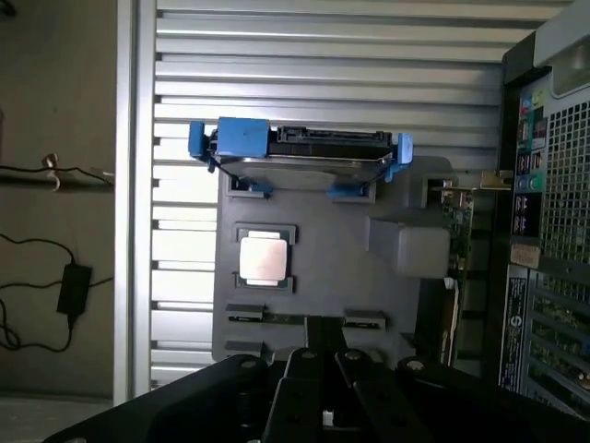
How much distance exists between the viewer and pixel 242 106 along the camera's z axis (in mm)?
347

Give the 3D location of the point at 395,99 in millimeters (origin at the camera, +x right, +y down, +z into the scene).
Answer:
(96, -120, 341)

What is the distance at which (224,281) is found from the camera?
13.60 inches

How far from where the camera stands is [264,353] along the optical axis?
346mm

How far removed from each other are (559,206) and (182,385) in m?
0.29

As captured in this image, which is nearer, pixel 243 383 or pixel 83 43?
pixel 243 383

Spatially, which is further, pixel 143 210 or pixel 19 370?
pixel 19 370

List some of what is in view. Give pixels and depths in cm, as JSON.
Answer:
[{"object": "slatted metal worktop", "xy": [324, 83], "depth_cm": 34.3}, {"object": "silver hard drive", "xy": [299, 153], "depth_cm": 19.1}, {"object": "ram", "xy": [297, 318], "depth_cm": 34.2}, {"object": "square silver processor chip", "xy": [262, 258], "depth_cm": 32.9}, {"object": "grey holder tray", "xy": [324, 276], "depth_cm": 34.2}, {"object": "green expansion card", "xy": [457, 221], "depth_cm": 27.1}]

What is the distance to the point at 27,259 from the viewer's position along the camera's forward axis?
1216mm

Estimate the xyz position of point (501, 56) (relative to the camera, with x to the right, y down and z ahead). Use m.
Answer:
(0.194, -0.158, 0.335)

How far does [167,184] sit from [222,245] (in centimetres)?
8.2

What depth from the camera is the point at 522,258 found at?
30.5 cm

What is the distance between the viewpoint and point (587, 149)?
0.790ft

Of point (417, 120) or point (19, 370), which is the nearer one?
point (417, 120)

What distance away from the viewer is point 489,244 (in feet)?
1.12

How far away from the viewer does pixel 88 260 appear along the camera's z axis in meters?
1.21

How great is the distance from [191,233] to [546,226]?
30.5cm

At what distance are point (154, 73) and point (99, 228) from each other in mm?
1002
